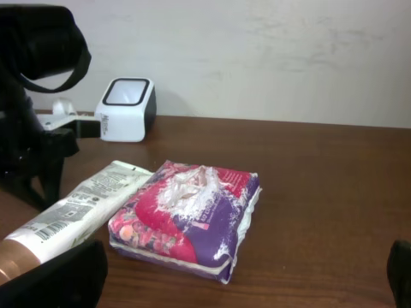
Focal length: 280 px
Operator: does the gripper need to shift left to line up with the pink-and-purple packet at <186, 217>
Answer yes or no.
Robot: yes
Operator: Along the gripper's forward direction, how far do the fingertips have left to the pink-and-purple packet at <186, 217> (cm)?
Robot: approximately 14.3 centimeters
